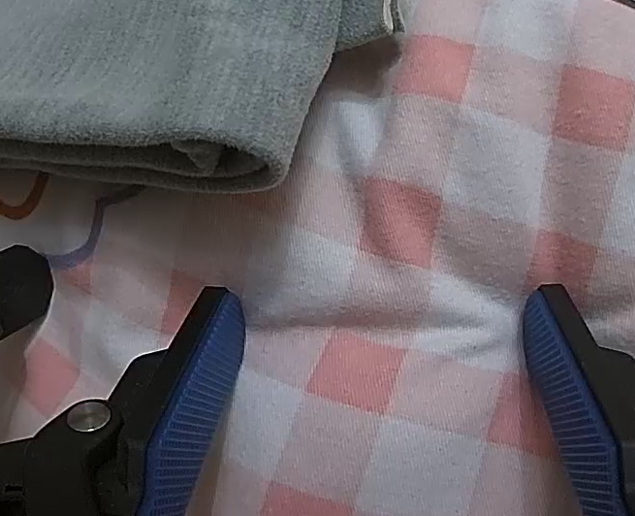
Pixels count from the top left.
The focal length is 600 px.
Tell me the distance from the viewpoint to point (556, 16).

Point (556, 16) appears at a camera distance of 4.3 inches.

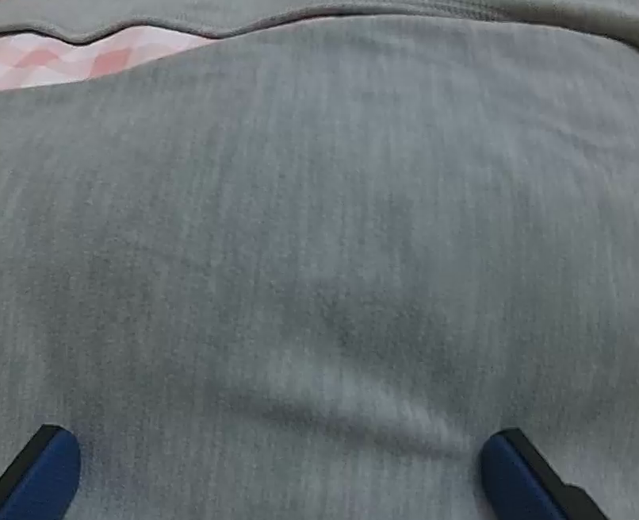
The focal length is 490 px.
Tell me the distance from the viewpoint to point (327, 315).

Point (327, 315) appears at a camera distance of 3.9 inches.

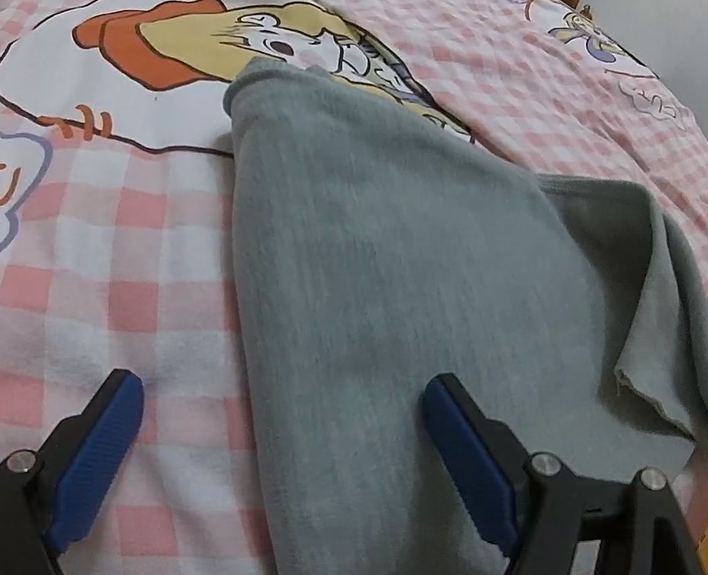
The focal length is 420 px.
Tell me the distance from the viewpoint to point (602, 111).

Point (602, 111) appears at a camera distance of 16.1 inches.

